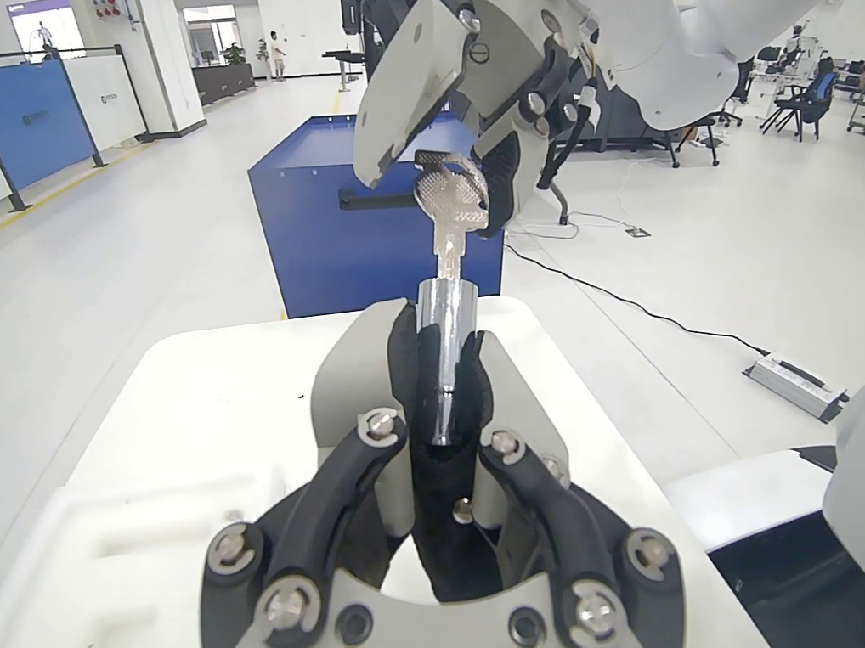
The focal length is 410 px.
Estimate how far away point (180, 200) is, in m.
3.089
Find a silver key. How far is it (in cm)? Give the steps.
Pixel: (453, 197)
Edges: (426, 214), (488, 214)
Size in pixels = 488 - 426 = 62 px
Real size ≈ 2.3 cm
Distance = focal length * real size / size in pixels = 410 * 2.3 / 62 = 15.2 cm
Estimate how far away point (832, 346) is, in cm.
157.7
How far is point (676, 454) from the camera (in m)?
1.158
